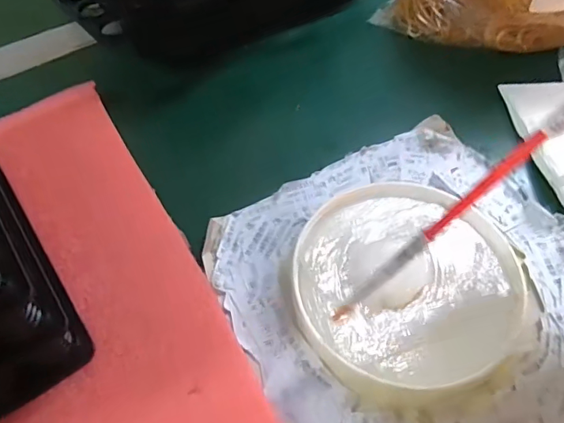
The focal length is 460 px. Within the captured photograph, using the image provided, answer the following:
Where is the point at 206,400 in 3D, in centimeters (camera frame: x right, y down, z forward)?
(-3.6, 9.0, 21.7)

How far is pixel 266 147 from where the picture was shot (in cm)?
41.3

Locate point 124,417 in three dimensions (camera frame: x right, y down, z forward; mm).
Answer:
(-74, 97, 214)

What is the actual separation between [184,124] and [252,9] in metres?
0.111

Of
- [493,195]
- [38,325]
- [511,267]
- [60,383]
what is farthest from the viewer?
[493,195]

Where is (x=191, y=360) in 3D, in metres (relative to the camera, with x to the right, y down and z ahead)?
(-0.045, 0.075, 0.229)

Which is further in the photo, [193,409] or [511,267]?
[511,267]

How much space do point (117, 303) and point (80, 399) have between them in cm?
4.9

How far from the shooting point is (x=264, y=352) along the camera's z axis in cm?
23.9

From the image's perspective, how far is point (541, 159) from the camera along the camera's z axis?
0.973 ft

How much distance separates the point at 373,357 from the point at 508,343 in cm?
7.2

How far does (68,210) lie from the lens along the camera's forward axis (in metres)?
0.271

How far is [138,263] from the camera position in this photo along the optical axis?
10.28 inches

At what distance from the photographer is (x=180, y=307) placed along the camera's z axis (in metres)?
0.246

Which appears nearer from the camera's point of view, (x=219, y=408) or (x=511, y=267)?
(x=219, y=408)

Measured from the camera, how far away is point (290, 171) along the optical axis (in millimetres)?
425

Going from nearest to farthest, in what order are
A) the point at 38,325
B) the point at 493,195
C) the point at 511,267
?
the point at 38,325, the point at 511,267, the point at 493,195

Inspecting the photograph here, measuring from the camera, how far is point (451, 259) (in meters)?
0.254

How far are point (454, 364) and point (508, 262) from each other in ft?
0.210

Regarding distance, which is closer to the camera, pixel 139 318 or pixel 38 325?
pixel 38 325

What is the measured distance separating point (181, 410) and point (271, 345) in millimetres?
54

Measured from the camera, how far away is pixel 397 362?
0.739ft

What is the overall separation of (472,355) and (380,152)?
143mm
